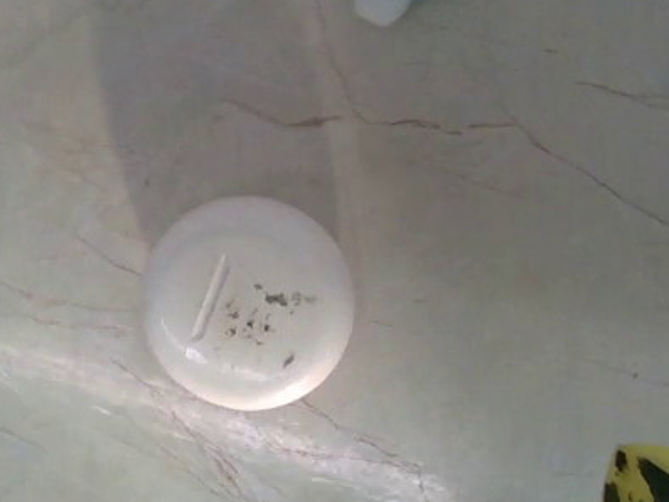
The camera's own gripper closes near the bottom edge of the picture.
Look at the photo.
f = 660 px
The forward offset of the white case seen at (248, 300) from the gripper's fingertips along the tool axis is 5.6 centimeters.
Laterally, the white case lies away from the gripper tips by 0.5 centimeters to the left.
